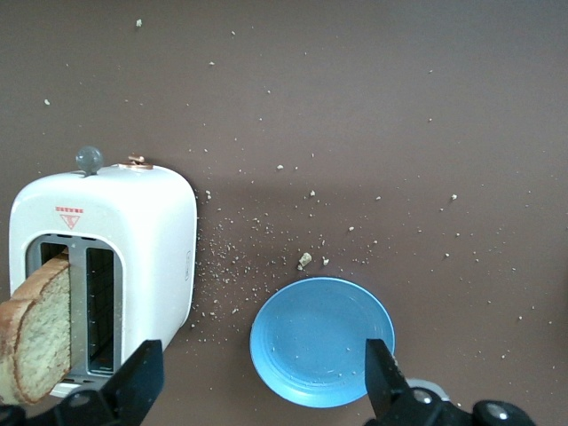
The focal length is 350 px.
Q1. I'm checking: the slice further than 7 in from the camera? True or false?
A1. true

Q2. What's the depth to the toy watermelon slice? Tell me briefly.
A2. This photo doesn't show any toy watermelon slice.

